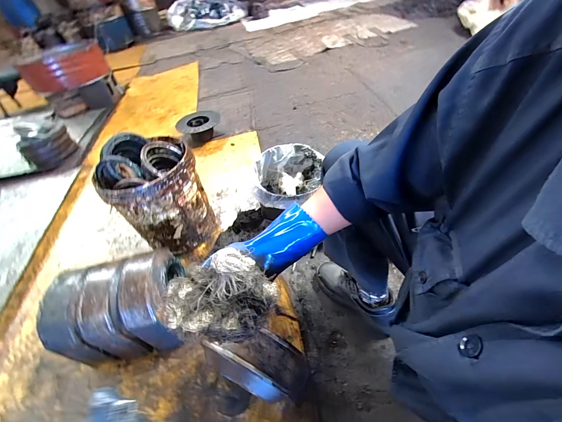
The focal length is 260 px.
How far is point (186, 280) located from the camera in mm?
399

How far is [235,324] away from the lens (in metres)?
0.376

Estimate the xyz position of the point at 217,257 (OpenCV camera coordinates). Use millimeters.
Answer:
(-92, 67, 374)

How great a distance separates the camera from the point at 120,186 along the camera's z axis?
28.88 inches

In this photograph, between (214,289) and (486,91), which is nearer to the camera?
(486,91)

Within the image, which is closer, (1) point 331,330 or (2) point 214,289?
(2) point 214,289

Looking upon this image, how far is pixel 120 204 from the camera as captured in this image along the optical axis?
73.5 centimetres

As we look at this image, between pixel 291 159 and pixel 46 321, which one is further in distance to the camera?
pixel 291 159

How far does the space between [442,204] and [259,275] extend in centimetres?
25.9

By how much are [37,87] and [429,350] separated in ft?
7.921

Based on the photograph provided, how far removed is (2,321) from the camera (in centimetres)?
83.5

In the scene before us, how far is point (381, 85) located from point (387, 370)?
1696mm

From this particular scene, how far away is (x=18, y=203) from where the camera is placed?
123.0 centimetres

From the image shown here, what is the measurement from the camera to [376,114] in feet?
4.735

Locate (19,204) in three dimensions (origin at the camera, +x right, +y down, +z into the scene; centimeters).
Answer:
(-122.7, -3.1, 122.2)

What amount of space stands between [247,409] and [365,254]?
1.517ft

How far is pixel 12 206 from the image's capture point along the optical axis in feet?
3.978

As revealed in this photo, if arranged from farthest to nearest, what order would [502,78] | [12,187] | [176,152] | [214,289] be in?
1. [12,187]
2. [176,152]
3. [214,289]
4. [502,78]

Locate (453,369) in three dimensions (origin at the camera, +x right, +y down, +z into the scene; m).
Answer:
(0.154, 0.143, 0.235)

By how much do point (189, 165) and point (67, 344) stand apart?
0.541 metres

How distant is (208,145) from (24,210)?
0.882 meters

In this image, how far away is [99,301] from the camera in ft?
2.002

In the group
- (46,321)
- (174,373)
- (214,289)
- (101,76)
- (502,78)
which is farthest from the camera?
(101,76)
